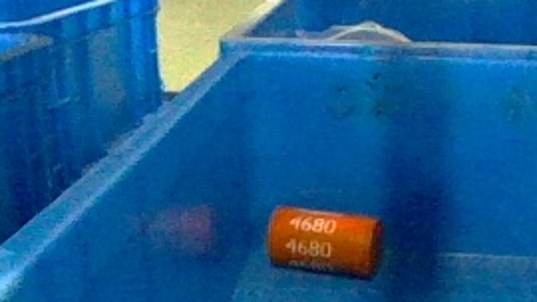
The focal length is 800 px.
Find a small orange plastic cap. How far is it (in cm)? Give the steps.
Position in the image: (325, 243)
Endpoints: (267, 234), (381, 249)
Apparent size = √((381 − 267)² + (249 − 234)²) = 115 px
Real size ≈ 8.6 cm
Distance from the camera = focal length × real size ÷ apparent size = 800 × 8.6 ÷ 115 = 59.8 cm
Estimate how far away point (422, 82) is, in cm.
59.2
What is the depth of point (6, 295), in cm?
22.2
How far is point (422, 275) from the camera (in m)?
0.601
